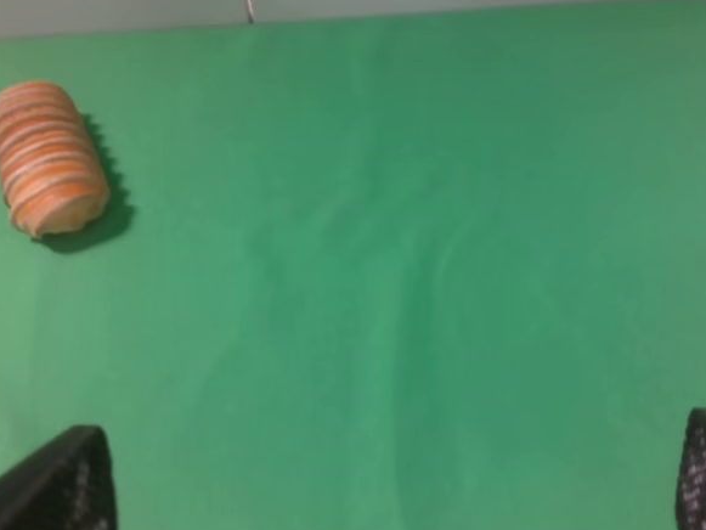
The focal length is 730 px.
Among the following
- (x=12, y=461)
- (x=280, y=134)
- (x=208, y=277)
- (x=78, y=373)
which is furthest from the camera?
(x=280, y=134)

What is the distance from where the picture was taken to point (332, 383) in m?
0.412

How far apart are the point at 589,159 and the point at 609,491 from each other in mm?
258

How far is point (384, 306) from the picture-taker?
0.448m

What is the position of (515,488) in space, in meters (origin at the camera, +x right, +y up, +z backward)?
(0.081, -0.111, -0.367)

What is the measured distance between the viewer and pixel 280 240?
1.601ft

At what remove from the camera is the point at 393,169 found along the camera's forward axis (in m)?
0.532

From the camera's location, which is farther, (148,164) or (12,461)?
(148,164)

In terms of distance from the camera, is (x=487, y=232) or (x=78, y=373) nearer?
(x=78, y=373)

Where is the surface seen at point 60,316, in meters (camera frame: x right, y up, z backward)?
(-0.178, -0.031, -0.450)

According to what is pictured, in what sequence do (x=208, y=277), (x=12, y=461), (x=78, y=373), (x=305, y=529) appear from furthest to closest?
1. (x=208, y=277)
2. (x=78, y=373)
3. (x=12, y=461)
4. (x=305, y=529)

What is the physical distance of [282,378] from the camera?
41.5 cm

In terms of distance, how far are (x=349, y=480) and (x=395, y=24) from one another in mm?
437

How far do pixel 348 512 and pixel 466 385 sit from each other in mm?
97

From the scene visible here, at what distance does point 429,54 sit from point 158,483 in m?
0.420

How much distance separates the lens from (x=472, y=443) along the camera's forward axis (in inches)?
15.13

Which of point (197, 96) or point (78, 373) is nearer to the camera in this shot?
point (78, 373)

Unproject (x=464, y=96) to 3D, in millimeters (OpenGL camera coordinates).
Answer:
(90, 135, -590)

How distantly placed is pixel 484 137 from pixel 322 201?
138mm

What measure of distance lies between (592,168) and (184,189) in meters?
0.293

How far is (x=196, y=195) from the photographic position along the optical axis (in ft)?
1.704

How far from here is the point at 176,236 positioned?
0.493 m

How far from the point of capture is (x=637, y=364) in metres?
0.414
